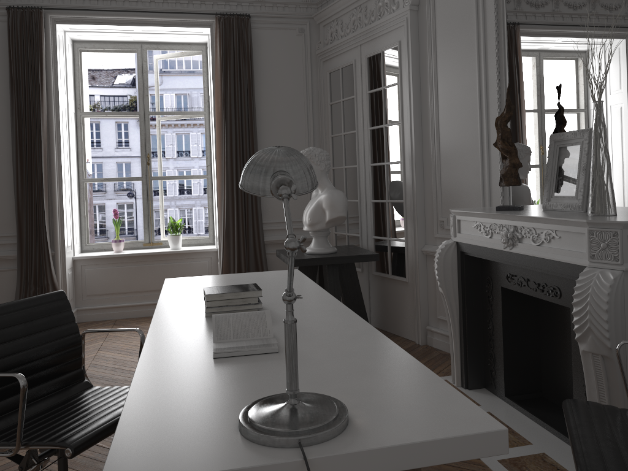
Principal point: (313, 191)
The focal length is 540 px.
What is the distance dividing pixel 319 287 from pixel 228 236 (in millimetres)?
2624

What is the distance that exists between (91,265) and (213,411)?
187 inches

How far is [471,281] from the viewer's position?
3.43 metres

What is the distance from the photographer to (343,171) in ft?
17.8

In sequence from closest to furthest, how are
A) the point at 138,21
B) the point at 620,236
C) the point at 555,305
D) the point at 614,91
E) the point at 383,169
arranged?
the point at 620,236
the point at 614,91
the point at 555,305
the point at 383,169
the point at 138,21

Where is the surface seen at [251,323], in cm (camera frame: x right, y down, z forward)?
(-24, 50, 206)

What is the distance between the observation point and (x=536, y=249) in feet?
8.72

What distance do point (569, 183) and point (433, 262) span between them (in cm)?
163

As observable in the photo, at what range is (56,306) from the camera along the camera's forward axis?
2.25 meters

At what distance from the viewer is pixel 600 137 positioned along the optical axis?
2.47m

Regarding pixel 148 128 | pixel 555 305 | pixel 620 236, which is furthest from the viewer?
pixel 148 128

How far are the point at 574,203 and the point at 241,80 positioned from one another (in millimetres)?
3651

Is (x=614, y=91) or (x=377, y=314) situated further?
(x=377, y=314)

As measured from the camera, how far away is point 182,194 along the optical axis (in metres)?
9.00

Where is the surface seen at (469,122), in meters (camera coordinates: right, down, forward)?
(1.13, -0.50, 3.96)

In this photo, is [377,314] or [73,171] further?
[73,171]

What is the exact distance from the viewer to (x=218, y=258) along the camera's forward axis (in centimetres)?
575

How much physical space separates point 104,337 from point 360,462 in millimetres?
4411

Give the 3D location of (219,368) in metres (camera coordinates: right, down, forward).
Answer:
(-0.31, 0.57, 1.75)

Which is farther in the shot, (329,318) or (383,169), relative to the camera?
(383,169)

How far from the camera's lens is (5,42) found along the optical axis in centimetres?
519

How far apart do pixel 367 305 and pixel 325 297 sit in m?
2.42

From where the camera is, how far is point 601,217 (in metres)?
2.40
